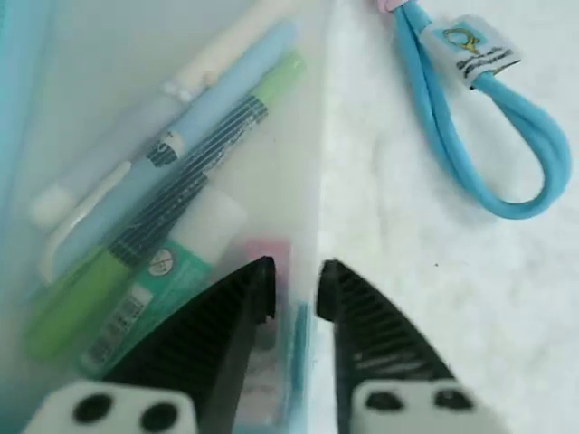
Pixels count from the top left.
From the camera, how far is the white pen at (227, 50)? That's 170 mm.
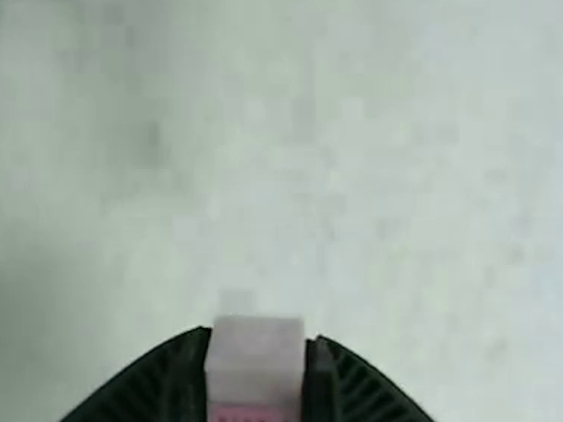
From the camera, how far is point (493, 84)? That's 195 mm.
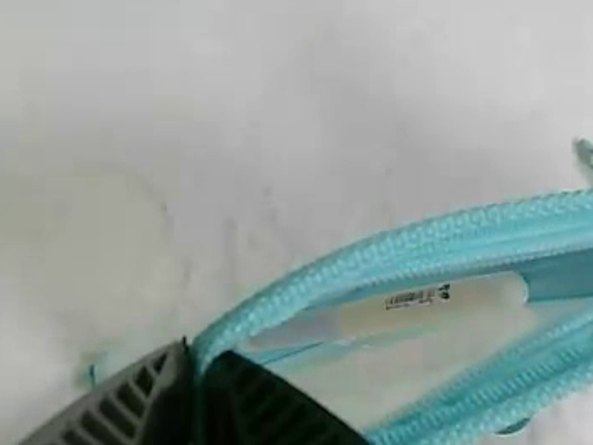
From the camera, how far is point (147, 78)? That's 381 mm.
